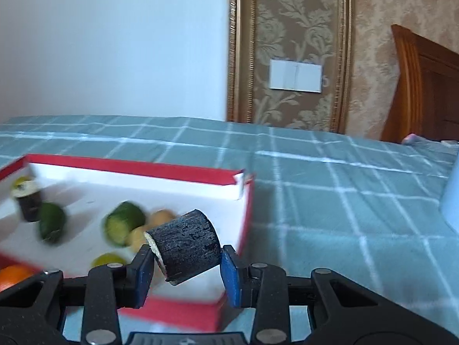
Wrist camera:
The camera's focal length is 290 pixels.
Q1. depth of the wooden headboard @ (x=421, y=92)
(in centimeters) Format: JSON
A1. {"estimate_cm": 73.1}

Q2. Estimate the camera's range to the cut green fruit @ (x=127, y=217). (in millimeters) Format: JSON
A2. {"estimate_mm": 249}

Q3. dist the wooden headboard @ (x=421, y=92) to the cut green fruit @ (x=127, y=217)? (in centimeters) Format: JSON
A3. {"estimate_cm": 105.1}

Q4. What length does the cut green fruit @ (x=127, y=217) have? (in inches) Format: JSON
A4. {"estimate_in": 1.6}

